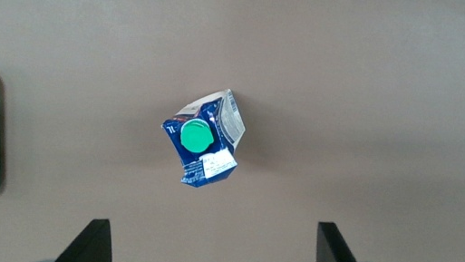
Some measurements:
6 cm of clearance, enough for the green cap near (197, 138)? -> Yep
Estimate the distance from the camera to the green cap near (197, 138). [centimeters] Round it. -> 35 cm
